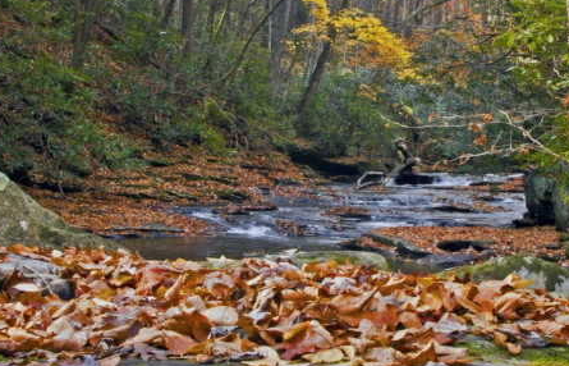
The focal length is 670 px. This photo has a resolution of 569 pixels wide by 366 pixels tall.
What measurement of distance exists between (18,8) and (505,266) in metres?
12.1

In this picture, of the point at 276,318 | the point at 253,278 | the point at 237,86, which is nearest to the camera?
the point at 276,318

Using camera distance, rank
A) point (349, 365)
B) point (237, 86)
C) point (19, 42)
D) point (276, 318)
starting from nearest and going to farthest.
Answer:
point (349, 365)
point (276, 318)
point (19, 42)
point (237, 86)

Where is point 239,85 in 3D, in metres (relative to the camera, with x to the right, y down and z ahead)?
(-1.48, -3.25, 22.23)

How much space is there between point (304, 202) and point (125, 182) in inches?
172

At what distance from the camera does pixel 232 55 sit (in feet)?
71.8

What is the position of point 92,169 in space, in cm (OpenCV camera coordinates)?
(-396, -29, 1411)

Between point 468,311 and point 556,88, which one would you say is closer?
point 468,311

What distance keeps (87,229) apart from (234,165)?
366 inches

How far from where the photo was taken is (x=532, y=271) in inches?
278

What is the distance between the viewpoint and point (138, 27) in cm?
1968

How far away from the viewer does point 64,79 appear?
43.3 feet

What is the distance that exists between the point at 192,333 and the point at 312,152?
22401 millimetres

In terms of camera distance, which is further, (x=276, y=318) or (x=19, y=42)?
(x=19, y=42)

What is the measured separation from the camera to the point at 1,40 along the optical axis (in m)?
13.9

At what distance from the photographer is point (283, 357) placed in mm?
2168

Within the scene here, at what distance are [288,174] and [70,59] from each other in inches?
310

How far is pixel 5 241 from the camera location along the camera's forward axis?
6.34m

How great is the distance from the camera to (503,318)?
2.73 meters

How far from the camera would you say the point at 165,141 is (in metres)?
18.4

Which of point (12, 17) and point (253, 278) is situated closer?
point (253, 278)

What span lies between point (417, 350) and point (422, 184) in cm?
1971

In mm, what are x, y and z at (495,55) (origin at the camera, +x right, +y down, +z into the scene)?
(3987, -2402, 12445)
